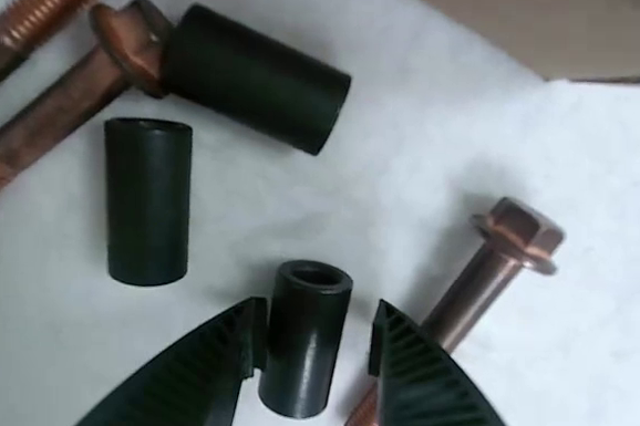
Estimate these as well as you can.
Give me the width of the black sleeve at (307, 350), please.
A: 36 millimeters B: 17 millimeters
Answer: B
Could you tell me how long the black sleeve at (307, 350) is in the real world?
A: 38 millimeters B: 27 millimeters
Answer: A
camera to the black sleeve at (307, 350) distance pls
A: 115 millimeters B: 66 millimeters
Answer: A
